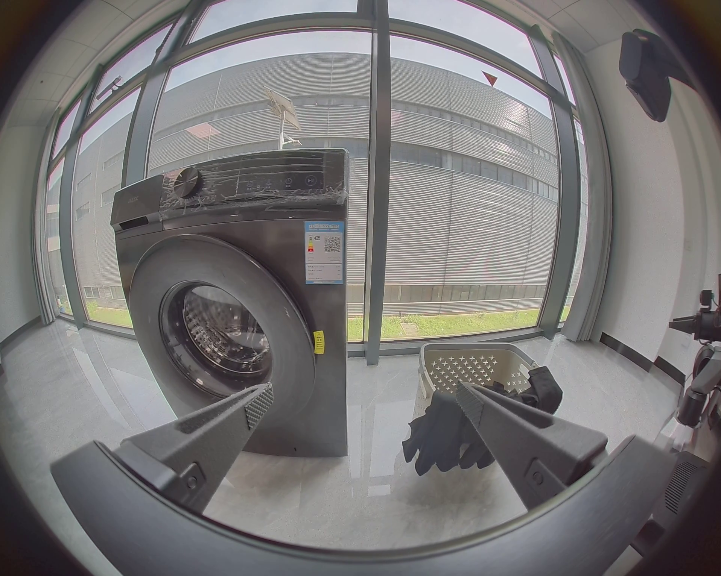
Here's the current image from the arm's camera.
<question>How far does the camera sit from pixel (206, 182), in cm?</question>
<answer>It's about 26.4 centimetres away.</answer>
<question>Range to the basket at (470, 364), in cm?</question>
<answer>About 61.2 centimetres from the camera.</answer>
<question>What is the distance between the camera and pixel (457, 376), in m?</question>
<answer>0.628 metres or so.</answer>
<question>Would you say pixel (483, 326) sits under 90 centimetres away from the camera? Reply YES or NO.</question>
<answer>NO</answer>
